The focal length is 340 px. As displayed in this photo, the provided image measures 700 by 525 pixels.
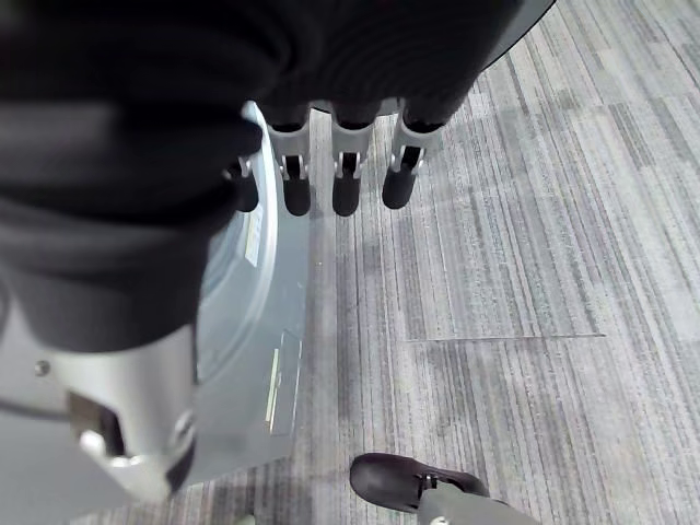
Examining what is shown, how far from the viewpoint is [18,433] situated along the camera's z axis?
181 mm

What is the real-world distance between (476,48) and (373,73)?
0.02 meters

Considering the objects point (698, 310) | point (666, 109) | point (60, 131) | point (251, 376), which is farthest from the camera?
point (666, 109)

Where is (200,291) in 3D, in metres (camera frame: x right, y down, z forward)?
(-0.032, 0.002, 0.078)

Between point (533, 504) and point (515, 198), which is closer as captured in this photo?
point (533, 504)

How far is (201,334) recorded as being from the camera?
0.34 meters

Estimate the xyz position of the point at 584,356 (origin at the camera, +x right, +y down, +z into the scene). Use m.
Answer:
(0.350, 0.107, 0.497)

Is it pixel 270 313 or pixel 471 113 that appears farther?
pixel 471 113

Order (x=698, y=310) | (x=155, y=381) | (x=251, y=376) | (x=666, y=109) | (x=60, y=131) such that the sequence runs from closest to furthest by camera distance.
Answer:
(x=60, y=131) < (x=155, y=381) < (x=251, y=376) < (x=698, y=310) < (x=666, y=109)

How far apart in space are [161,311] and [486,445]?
53.7 cm

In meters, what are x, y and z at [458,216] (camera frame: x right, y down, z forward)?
(0.211, -0.120, 0.622)

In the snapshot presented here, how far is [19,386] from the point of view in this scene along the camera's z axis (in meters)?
0.18

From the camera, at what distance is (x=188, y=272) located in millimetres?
69

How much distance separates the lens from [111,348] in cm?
6.9

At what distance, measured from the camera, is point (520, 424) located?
48.8cm

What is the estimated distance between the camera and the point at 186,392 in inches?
3.50

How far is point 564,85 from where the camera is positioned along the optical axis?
679 millimetres

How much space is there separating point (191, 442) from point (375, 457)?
0.47 m

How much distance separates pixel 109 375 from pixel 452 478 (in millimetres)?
502

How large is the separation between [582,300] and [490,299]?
13.0cm

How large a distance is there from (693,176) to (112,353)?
80.9cm

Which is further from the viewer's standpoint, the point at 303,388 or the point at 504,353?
the point at 303,388

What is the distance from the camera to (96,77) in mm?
46
